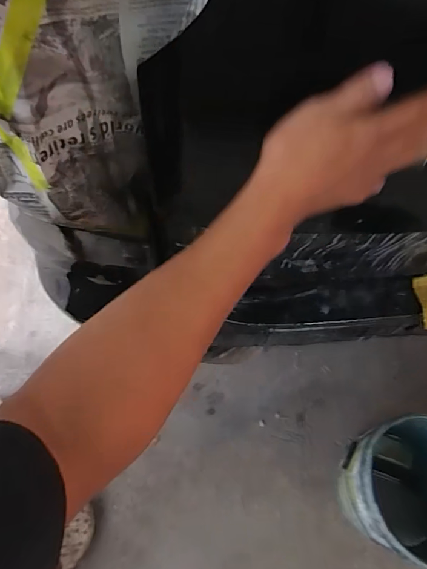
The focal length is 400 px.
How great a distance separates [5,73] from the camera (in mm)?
275

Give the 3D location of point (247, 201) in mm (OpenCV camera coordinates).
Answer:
(24, -57, 272)

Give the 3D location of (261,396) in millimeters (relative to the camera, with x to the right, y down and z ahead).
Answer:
(149, 340, 1217)

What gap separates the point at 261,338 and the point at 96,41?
1.591 feet

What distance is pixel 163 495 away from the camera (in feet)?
3.673

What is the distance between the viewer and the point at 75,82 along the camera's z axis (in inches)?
12.09

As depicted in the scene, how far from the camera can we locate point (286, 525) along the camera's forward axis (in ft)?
4.093

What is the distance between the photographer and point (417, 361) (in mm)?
1226

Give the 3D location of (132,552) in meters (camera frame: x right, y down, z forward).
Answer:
(-0.202, 0.680, 1.047)

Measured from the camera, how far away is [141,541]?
1.062 m

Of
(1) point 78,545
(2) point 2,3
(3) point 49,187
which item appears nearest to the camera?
(2) point 2,3

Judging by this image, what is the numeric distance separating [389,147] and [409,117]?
2.4cm

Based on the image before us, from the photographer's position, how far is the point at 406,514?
97.3cm

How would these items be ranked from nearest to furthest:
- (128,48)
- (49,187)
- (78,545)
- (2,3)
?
(2,3) → (128,48) → (49,187) → (78,545)

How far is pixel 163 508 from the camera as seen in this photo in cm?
110.0

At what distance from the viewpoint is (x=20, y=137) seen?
0.316 meters

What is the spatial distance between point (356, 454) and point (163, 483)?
53.1 centimetres

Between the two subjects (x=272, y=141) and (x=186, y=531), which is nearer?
(x=272, y=141)

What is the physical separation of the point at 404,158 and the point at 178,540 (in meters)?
1.079

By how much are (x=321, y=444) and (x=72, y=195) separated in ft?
3.592

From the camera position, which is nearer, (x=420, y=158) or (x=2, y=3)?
(x=2, y=3)

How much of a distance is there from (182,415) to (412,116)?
1.096 meters
